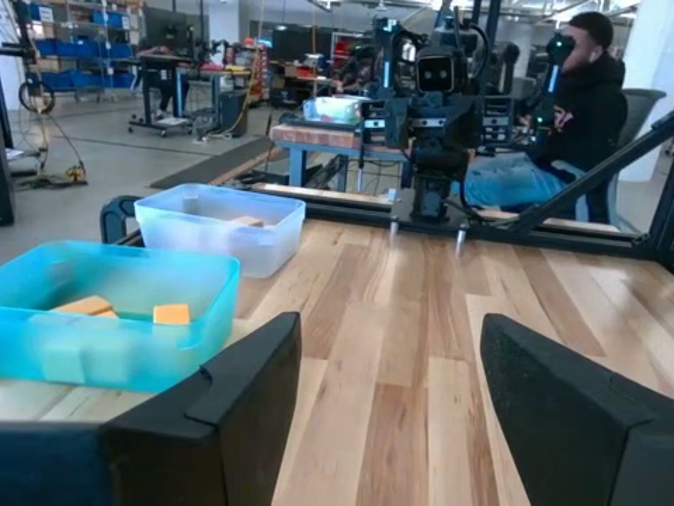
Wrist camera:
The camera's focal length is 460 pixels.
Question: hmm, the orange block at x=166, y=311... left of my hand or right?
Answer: Left.

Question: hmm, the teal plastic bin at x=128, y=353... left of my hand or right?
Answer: Left.

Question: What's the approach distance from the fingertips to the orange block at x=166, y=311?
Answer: About 0.259m along the axis.

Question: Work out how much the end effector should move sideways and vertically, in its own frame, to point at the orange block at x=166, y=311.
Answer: Move the gripper 0.179m left and 0.124m down.

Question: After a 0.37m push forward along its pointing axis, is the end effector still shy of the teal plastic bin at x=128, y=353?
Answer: No.

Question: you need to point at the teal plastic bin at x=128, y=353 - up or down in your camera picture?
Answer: Move down in the image.

